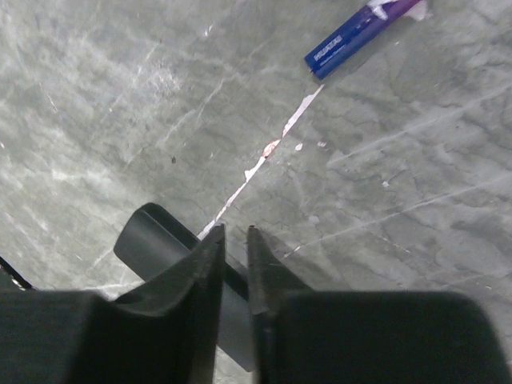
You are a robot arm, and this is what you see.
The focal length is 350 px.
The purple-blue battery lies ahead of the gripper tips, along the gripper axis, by 1.2 inches.
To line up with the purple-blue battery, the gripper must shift right.
